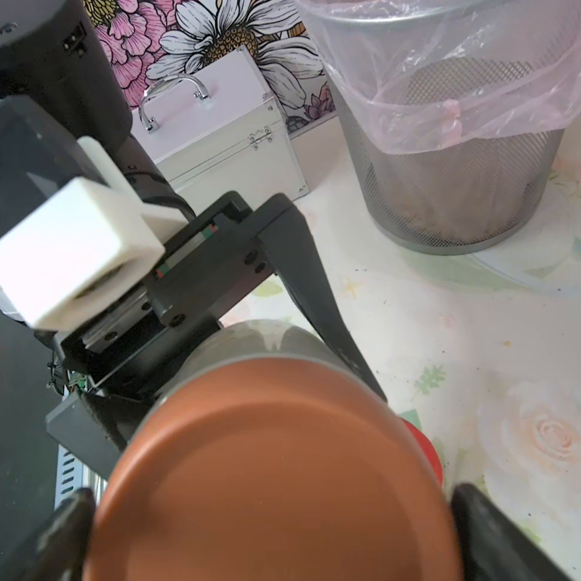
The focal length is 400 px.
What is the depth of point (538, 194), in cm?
44.8
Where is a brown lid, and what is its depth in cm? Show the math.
Position in the image: (272, 506)
Edges: (108, 487), (438, 487)
Apparent size = 438 - 108 = 330 px
Real size ≈ 6.6 cm
Distance = focal length * real size / apparent size = 400 * 6.6 / 330 = 8.0 cm
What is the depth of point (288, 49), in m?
0.65
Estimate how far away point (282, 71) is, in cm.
67.1
